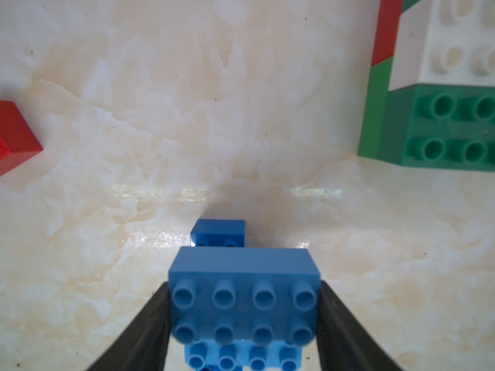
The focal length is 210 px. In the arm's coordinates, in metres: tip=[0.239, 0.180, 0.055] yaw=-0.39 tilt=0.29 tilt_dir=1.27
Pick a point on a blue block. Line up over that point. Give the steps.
Blue block: pixel (279, 356)
Spot straight below the gripper: (245, 298)
Offset right in the image: about 0.016 m
Offset up in the image: about -0.023 m
Image right, in the arm's axes = (cos(yaw), sin(yaw)) = (cos(-0.39), sin(-0.39)) = (0.925, -0.380)
Image up, in the arm's axes = (-sin(yaw), cos(yaw)) = (0.380, 0.925)
Move = offset right * image right + offset up * image up = 0.016 * (0.925, -0.380) + (-0.023) * (0.380, 0.925) = (0.006, -0.027) m
Target = tip + move = (0.239, 0.180) + (0.006, -0.027) = (0.245, 0.153) m
Length of the move = sqrt(0.006^2 + (-0.027)^2) = 0.028 m
Already lined up (within 0.02 m)? 0.028 >= 0.02, so no
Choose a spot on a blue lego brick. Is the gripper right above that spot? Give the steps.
Blue lego brick: pixel (244, 294)
Spot straight below the gripper: (245, 298)
Offset right in the image: about 0.000 m
Offset up in the image: about 0.011 m
Image right, in the arm's axes = (cos(yaw), sin(yaw)) = (cos(-0.39), sin(-0.39)) = (0.925, -0.380)
Image up, in the arm's axes = (-sin(yaw), cos(yaw)) = (0.380, 0.925)
Move = offset right * image right + offset up * image up = 0.000 * (0.925, -0.380) + 0.011 * (0.380, 0.925) = (0.004, 0.010) m
Target = tip + move = (0.239, 0.180) + (0.004, 0.010) = (0.243, 0.190) m
Length of the move = sqrt(0.004^2 + 0.010^2) = 0.011 m
Lined up (within 0.02 m)? 0.011 < 0.02, so yes
